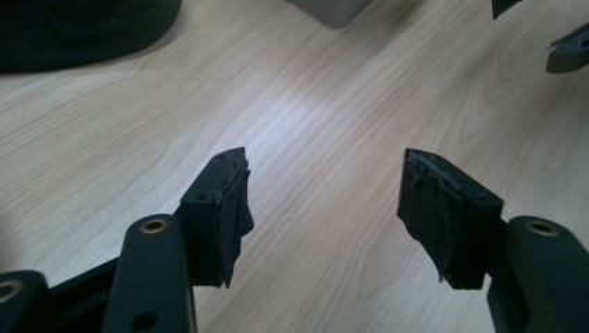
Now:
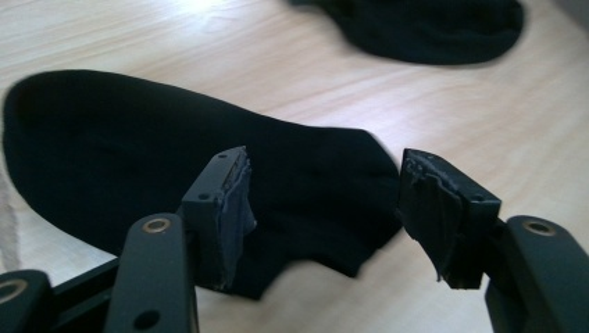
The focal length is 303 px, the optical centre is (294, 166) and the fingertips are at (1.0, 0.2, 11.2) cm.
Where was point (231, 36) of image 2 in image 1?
out of view
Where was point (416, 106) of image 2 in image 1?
[46, 121]
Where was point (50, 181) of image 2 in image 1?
out of view
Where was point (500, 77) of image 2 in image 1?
[168, 59]
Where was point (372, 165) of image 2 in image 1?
out of view
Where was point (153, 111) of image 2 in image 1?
out of view
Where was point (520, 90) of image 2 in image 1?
[190, 69]
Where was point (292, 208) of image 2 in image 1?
out of view
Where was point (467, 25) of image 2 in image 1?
[113, 12]
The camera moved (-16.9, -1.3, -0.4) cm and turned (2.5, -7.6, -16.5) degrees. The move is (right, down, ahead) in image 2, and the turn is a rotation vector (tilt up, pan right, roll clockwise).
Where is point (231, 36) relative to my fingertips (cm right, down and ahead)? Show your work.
Match in image 1: out of view, so can't triangulate
Depth ≈ 17.4 cm
Right of the camera = (x − centre x) × depth ÷ focal length = (231 − 294) × 17.4 ÷ 303 = -3.6 cm
Down from the camera = (y − centre y) × depth ÷ focal length = (36 − 166) × 17.4 ÷ 303 = -7.5 cm
Offset = (right, down, depth) − fingertips = (-3.6, -7.5, 17.4) − (1.0, 0.2, 11.2) = (-4.6, -7.7, 6.2) cm
If I closed now, would that point be between the fingertips? no
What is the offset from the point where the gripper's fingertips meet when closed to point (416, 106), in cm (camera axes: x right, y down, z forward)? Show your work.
Match in image 1: (46, 121)
Lens distortion: small
Without the rotation = (46, 121) rotated by (-2.5, 7.6, 16.5) degrees = (127, 81)
Parallax in x = 127 − 416 = -289 px
Pixels from centre = 127 − 294 = -167 px
Depth = (focal length × move right − pixels from centre × move ahead) ÷ parallax = (303 × (-16.9) − (-167) × (-0.4)) ÷ (-289) = (-5120.7 − 66.8) ÷ (-289) = -5187.5 ÷ (-289) = 17.9 cm
Right of the camera = (x − centre x) × depth ÷ focal length = (416 − 294) × 17.9 ÷ 303 = 7.2 cm
Down from the camera = (y − centre y) × depth ÷ focal length = (106 − 166) × 17.9 ÷ 303 = -3.5 cm
Offset = (right, down, depth) − fingertips = (7.2, -3.5, 17.9) − (1.0, 0.2, 11.2) = (6.2, -3.7, 6.7) cm
If I closed now, would that point be between the fingertips? no
